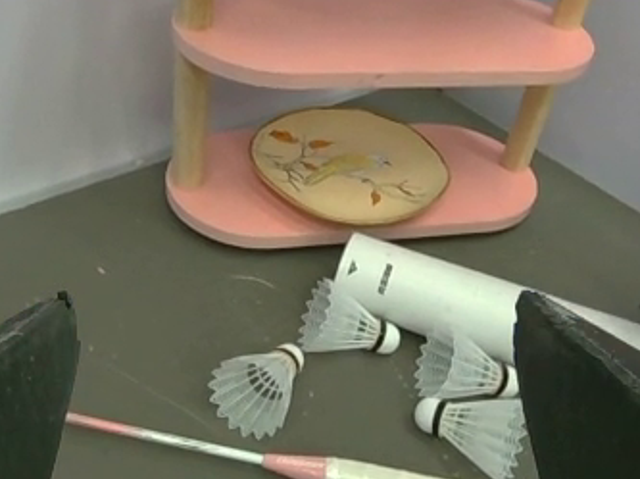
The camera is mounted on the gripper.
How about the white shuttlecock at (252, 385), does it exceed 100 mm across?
No
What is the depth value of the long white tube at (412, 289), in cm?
61.7 cm
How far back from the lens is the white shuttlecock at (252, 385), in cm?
54.6 cm
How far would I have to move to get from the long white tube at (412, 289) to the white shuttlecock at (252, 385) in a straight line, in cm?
15.9 cm
